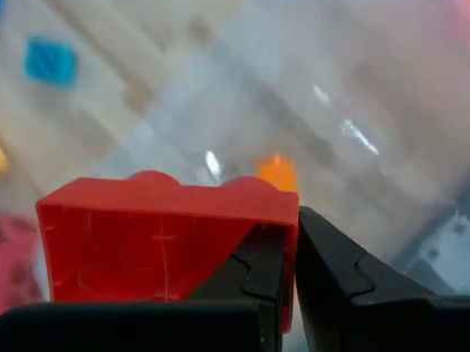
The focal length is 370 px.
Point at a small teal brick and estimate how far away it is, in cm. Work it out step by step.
Pixel: (51, 56)
Edge pixels: (26, 57), (75, 68)
Size in the image = sqrt((75 - 26)**2 + (68 - 57)**2) = 50 px
Physical size ~ 4.0 cm
Depth = focal length * physical size / size in the image = 370 * 4.0 / 50 = 29.6 cm
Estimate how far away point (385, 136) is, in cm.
32.6
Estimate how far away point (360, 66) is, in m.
0.32
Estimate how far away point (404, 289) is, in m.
0.06
